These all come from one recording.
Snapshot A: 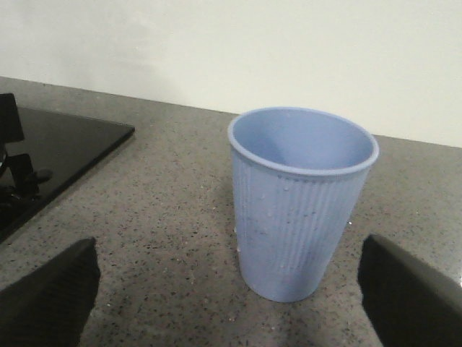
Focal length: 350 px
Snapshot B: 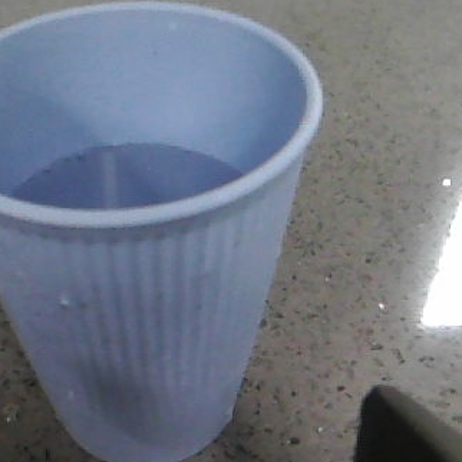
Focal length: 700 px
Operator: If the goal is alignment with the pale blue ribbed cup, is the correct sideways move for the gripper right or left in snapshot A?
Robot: right
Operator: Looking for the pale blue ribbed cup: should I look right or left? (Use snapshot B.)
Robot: left
